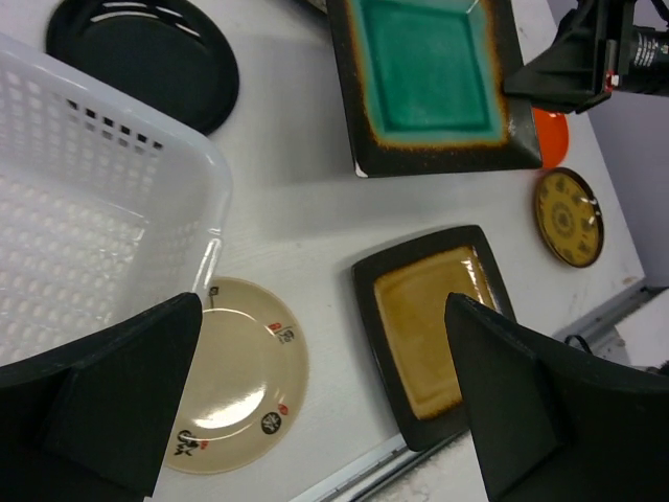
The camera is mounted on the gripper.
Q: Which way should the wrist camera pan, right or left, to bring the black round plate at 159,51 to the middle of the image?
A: Left.
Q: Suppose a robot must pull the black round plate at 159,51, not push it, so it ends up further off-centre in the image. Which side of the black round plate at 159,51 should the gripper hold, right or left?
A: Left.
